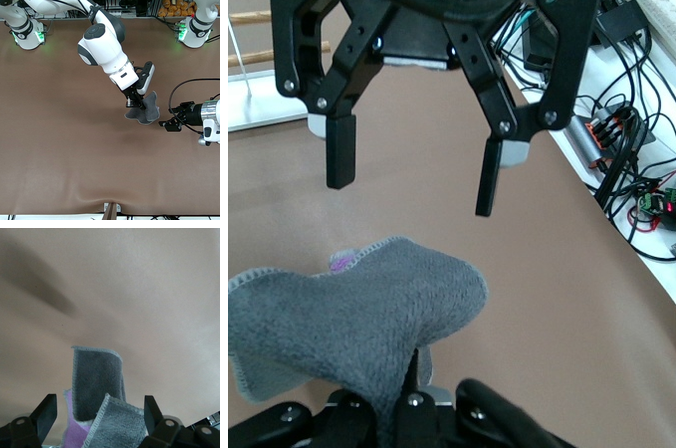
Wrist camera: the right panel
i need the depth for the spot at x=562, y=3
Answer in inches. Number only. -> 6.8
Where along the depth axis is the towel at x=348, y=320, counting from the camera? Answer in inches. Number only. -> 5.2
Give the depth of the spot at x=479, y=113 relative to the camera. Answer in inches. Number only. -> 25.5
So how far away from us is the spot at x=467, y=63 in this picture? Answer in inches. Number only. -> 7.4
